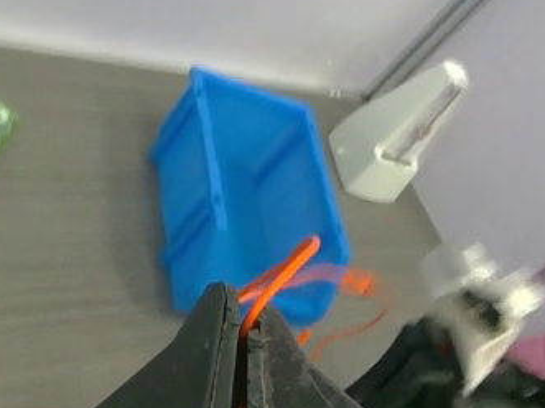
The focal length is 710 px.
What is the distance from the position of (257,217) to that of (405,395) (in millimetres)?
431

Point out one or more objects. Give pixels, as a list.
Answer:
- orange cable (285, 268)

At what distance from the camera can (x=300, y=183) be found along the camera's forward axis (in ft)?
2.536

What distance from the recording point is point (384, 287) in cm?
88.5

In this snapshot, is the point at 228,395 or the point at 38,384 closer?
the point at 228,395

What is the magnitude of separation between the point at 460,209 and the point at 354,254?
0.247 m

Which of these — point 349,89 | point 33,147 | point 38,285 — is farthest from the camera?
point 349,89

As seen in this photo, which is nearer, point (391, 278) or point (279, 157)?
point (279, 157)

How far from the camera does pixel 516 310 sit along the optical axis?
0.379 m

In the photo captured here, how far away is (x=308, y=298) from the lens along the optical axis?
0.708 m

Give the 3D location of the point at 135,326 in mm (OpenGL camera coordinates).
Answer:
(-124, -112, -643)

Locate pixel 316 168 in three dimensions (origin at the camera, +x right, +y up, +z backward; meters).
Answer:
(0.047, 0.037, -0.756)

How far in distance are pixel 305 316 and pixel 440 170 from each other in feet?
1.547

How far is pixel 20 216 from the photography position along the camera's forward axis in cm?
64.1

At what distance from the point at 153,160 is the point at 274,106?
144 mm

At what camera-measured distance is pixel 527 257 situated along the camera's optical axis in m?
0.974

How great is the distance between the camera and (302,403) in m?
0.084

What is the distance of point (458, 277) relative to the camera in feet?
1.272
